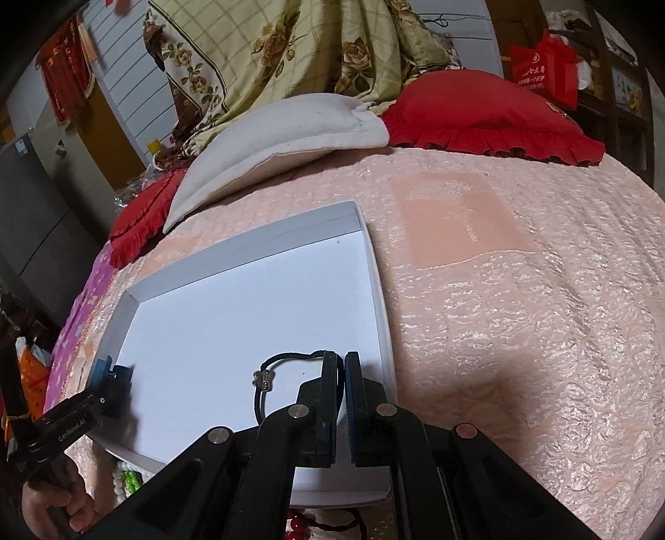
Input: what depth is the white tray at (x=249, y=266) at
No need to be exact.
Output: approx. 245 millimetres
Input: How far away from the viewer does the bedspread at (x=520, y=312) sit? No need to be exact.
Output: approx. 128 millimetres
Input: Compute the depth of the surface at (x=498, y=182) in camera coordinates. No need to be exact.
Output: approx. 212 millimetres
Input: How far back from the lens is the surface at (x=458, y=146)? No need to be exact.
Output: approx. 274 millimetres
Input: Compute the depth of the surface at (x=274, y=169) in camera coordinates. No need to be exact.
Output: approx. 349 millimetres
Input: how far away is the surface at (x=431, y=119) from the camera in this shot
No need to be exact.
Output: approx. 295 millimetres
Input: How much distance separates the camera from the surface at (x=389, y=254)? No need to be exact.
Output: approx. 196 millimetres
